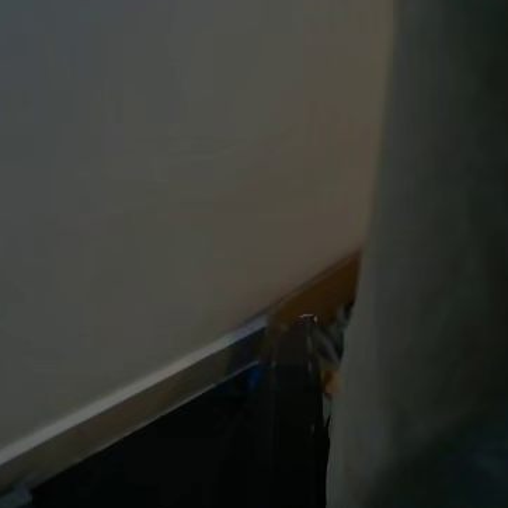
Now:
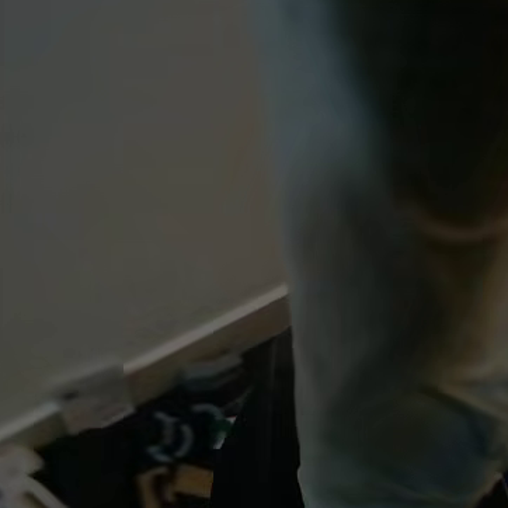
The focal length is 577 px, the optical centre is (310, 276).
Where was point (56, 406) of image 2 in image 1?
out of view
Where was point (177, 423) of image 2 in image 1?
out of view
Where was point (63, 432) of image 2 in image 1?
out of view
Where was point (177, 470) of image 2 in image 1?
out of view
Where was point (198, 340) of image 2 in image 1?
out of view
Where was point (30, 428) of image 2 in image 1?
out of view
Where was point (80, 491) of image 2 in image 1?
out of view
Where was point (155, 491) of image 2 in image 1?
out of view
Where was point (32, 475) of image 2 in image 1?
out of view
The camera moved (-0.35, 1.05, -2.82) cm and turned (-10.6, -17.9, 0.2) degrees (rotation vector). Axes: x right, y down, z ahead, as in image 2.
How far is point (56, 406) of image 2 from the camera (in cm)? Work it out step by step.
In image 1: out of view, so can't triangulate
Depth by eye ≈ 67.6 cm
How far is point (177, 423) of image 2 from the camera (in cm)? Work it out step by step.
In image 1: out of view, so can't triangulate
Depth by eye ≈ 74.2 cm
